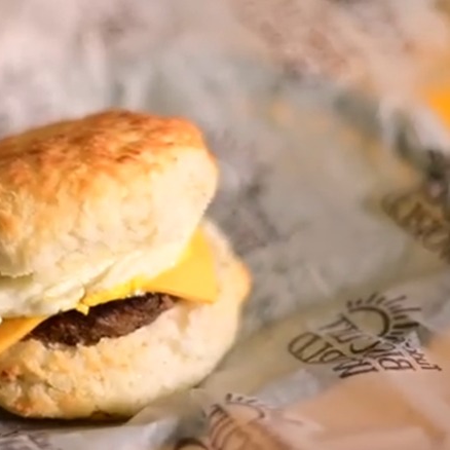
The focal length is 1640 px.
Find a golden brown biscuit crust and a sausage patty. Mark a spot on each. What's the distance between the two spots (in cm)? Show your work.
Golden brown biscuit crust: at (69, 194), depth: about 41.8 cm
Sausage patty: at (103, 321), depth: about 43.4 cm
Difference in the image plane: about 3.4 cm
Depth difference = 43.4 - 41.8 = 1.6 cm
Distance = sqrt(difference in the image plane^2 + depth difference^2) = sqrt(3.4^2 + 1.6^2) = 3.8 cm
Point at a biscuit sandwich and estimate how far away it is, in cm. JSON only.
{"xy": [75, 267], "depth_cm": 42.3}
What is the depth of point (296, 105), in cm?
54.8
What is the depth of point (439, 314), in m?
0.448
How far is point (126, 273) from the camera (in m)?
0.429
